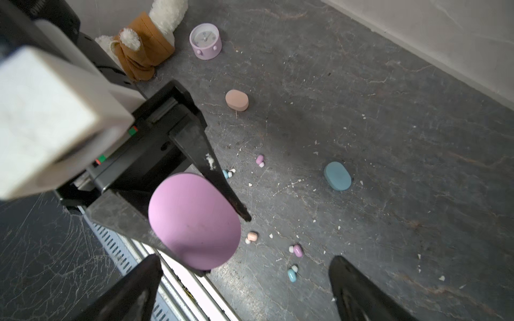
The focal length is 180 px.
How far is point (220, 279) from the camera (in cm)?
37.6
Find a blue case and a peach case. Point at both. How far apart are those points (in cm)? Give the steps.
Blue case: at (336, 176), depth ≈ 37.9 cm
Peach case: at (237, 99), depth ≈ 44.4 cm
Offset across the image ≈ 27.4 cm
Depth offset = 44.4 - 37.9 = 6.5 cm
Total distance = sqrt(offset across the image^2 + depth offset^2) = sqrt(27.4^2 + 6.5^2) = 28.2 cm
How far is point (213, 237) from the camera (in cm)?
10.7
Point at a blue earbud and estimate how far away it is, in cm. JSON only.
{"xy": [292, 273], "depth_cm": 35.6}
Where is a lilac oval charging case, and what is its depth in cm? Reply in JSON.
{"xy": [195, 222], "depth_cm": 10.4}
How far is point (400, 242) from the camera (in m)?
0.361
